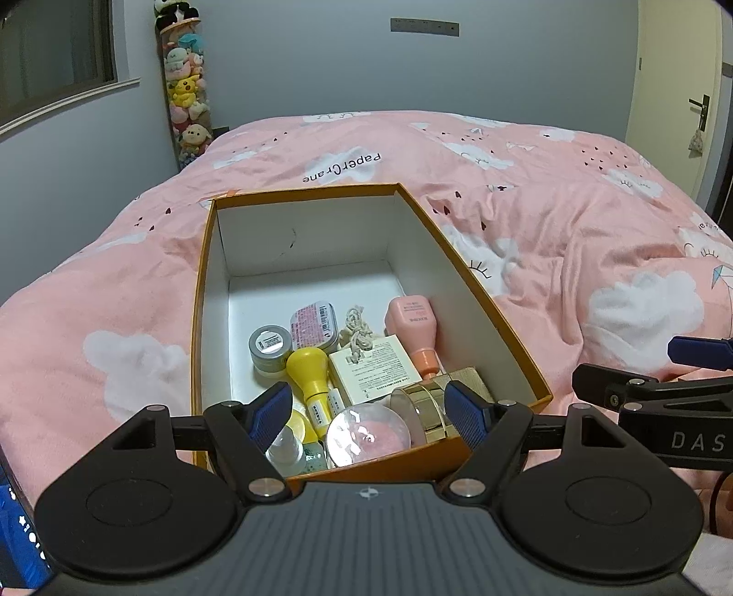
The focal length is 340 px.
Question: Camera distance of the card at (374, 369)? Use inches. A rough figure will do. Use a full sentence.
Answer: The distance between the lens and the card at (374, 369) is 12 inches.

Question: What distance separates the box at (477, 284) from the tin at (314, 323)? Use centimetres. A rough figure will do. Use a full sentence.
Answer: The real-world distance between the box at (477, 284) and the tin at (314, 323) is approximately 16 centimetres.

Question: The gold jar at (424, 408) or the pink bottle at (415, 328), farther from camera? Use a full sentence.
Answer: Of the two, the gold jar at (424, 408) and the pink bottle at (415, 328), the farther is the pink bottle.

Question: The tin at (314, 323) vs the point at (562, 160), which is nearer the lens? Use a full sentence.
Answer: For the tin at (314, 323) versus the point at (562, 160), closer to the camera is the tin at (314, 323).

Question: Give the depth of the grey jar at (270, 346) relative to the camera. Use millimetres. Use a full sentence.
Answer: The distance from the camera to the grey jar at (270, 346) is 301 millimetres.

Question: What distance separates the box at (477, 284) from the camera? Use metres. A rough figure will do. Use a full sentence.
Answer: Seen from the camera, the box at (477, 284) lies at a depth of 0.26 metres.

